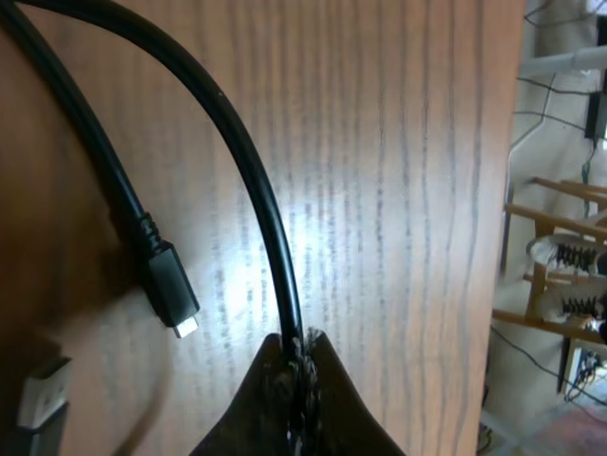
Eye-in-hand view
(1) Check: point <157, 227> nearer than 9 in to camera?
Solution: yep
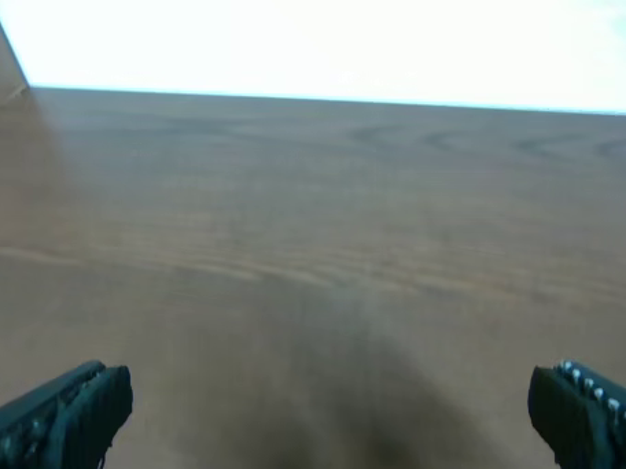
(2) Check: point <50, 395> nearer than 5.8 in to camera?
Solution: yep
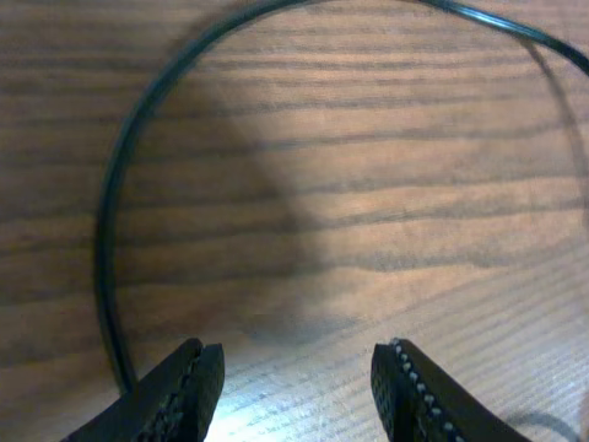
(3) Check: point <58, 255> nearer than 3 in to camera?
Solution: nope
